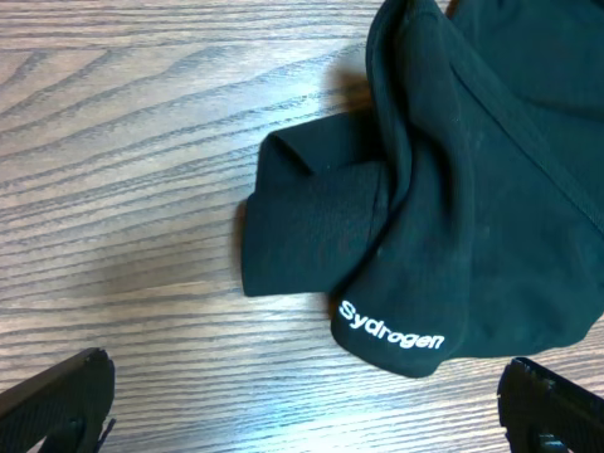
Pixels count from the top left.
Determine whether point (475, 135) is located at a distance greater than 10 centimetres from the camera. Yes
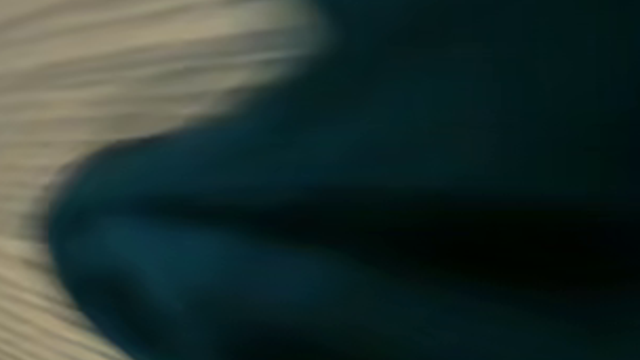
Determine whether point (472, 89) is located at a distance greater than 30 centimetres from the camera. No
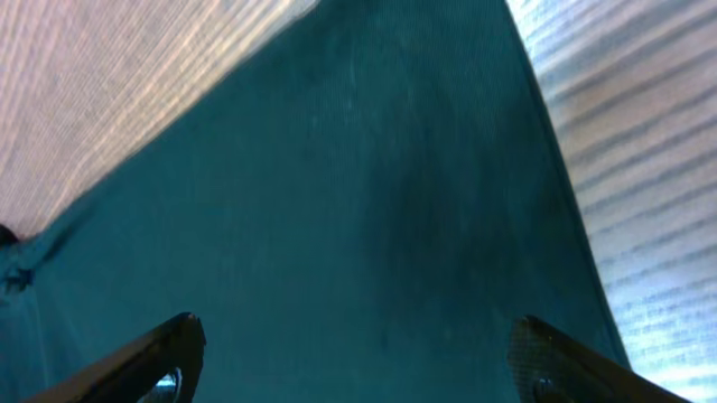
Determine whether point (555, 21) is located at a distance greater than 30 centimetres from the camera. No
